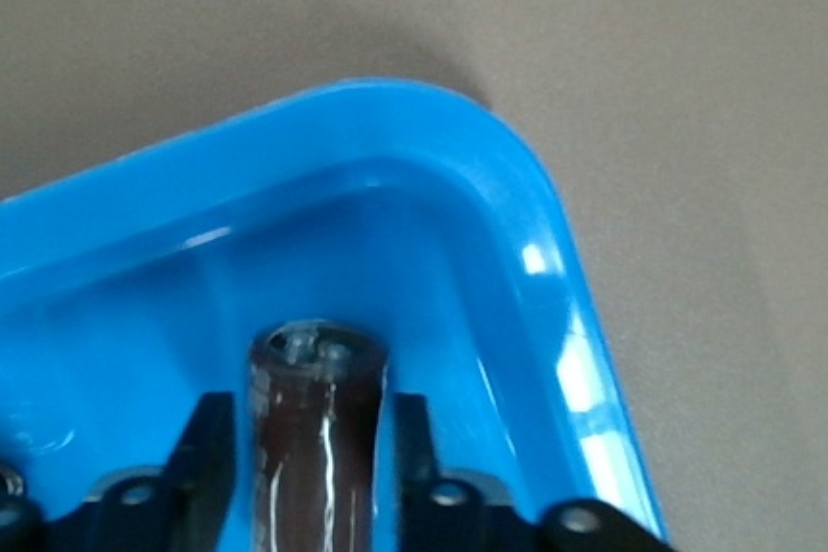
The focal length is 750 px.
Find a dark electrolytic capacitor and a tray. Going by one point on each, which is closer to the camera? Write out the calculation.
Dark electrolytic capacitor: pixel (316, 370), depth ≈ 14.6 cm
Tray: pixel (47, 331), depth ≈ 17.2 cm
Compare the depths: 14.6 < 17.2
Answer: dark electrolytic capacitor
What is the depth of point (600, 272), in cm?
16.9
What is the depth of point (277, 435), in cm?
14.4
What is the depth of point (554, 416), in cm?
14.5
